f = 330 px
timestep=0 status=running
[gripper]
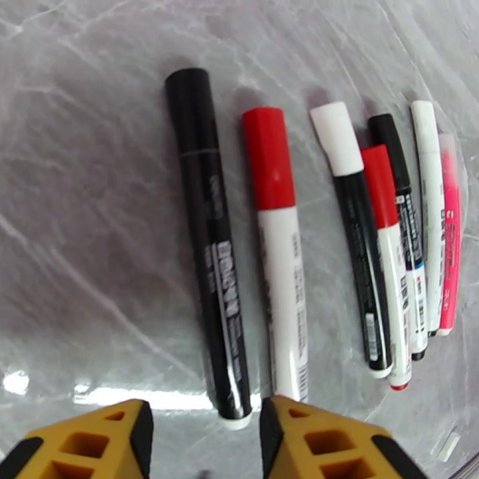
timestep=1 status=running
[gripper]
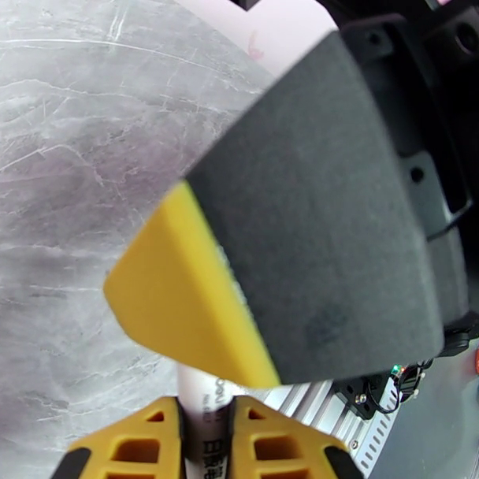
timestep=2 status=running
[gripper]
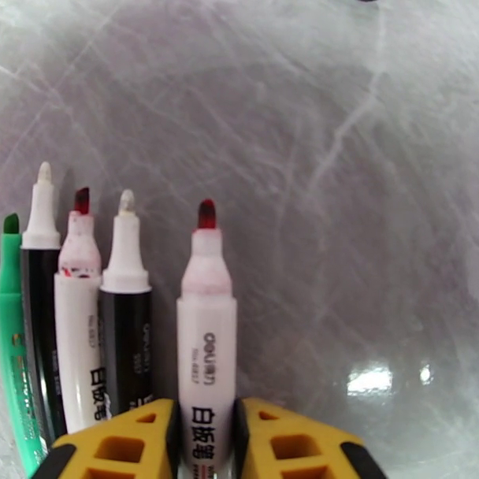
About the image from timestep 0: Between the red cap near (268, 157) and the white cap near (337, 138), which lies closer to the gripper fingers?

the red cap

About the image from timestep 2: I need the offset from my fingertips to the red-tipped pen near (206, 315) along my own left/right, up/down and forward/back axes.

0.3 centimeters left, 3.5 centimeters up, 0.4 centimeters forward

